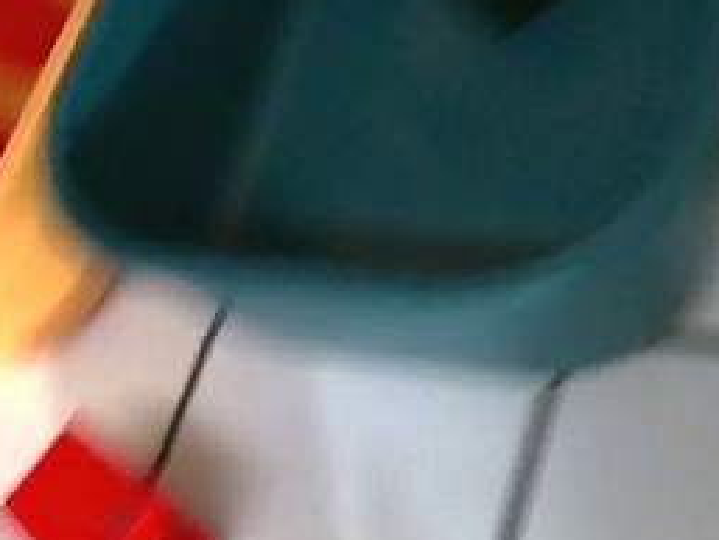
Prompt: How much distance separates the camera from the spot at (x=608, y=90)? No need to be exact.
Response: 29 cm

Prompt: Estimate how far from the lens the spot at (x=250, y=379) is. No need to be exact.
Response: 30 cm

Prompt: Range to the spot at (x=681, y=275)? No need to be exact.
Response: 24 cm

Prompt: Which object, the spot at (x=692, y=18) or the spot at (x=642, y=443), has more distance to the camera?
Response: the spot at (x=692, y=18)

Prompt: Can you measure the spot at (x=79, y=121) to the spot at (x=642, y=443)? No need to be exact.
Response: 16 cm

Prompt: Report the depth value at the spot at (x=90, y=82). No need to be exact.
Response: 29 cm

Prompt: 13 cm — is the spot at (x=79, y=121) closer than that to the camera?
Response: nope

